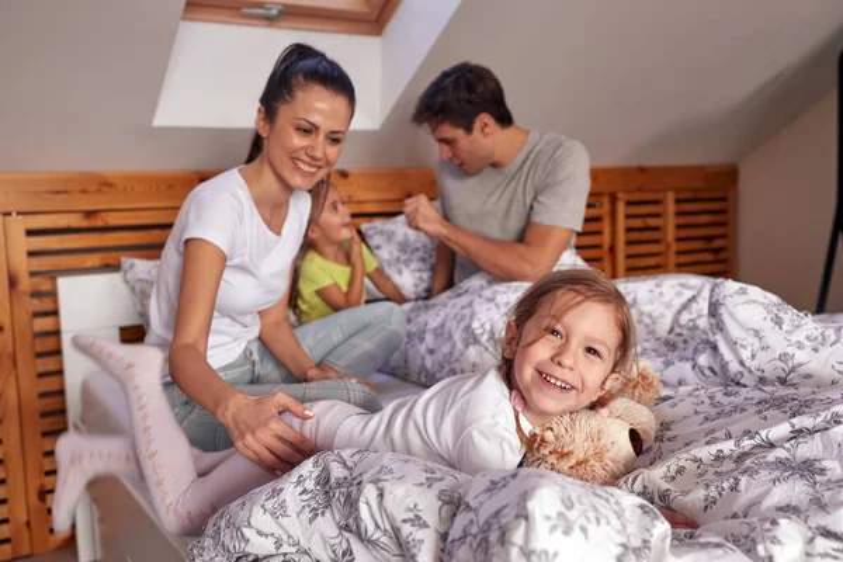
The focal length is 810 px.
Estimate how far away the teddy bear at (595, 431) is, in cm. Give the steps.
Opposite edges: (522, 465), (657, 374)
True size ≈ 22.1 cm
Size in pixels = √((657 − 522)² + (465 − 374)²) = 163 px
Depth = focal length × true size / size in pixels = 810 × 22.1 / 163 = 109.8 cm
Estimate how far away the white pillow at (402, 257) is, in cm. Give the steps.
Opposite edges: (403, 215), (404, 294)
True size ≈ 24.3 cm
Size in pixels = √((404 − 403)² + (294 − 215)²) = 79 px
Depth = focal length × true size / size in pixels = 810 × 24.3 / 79 = 249.2 cm
